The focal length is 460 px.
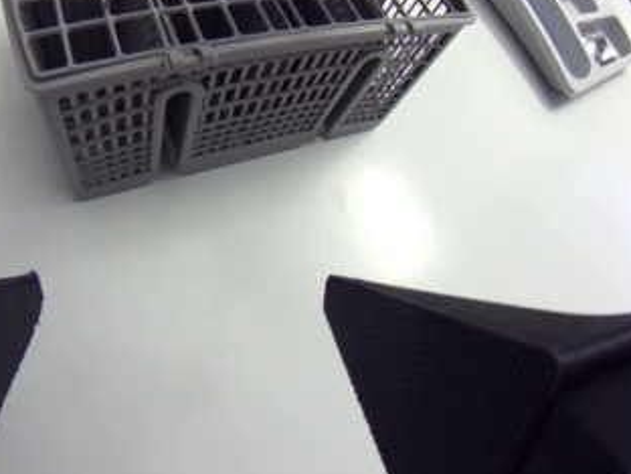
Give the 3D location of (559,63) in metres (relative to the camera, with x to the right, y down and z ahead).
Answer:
(0.250, -0.150, 0.383)

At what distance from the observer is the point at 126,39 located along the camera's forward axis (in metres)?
0.148

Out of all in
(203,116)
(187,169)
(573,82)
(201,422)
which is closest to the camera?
(203,116)

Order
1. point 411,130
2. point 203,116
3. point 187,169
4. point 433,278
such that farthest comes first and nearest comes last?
1. point 411,130
2. point 433,278
3. point 187,169
4. point 203,116

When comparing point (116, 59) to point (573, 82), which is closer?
point (116, 59)

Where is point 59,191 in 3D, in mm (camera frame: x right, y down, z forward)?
(-142, -23, 227)

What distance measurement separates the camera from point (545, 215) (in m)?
0.358

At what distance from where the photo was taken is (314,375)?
0.828 feet

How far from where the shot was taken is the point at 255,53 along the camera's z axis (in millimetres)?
163

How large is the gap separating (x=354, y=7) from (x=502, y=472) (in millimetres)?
195

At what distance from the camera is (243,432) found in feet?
0.754

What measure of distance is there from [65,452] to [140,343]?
7.3cm

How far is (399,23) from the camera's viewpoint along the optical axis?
0.613 ft

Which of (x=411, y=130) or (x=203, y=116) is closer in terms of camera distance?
(x=203, y=116)

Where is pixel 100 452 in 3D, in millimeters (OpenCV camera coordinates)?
(-101, 116, 199)

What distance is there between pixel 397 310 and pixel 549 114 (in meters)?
0.408

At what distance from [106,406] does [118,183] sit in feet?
0.393

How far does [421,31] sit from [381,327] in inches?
6.13

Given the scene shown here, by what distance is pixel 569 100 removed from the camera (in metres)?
0.431

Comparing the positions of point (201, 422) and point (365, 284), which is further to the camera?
point (201, 422)

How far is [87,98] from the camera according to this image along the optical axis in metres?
0.146

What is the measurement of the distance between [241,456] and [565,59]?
0.497 m

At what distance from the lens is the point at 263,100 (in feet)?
0.706
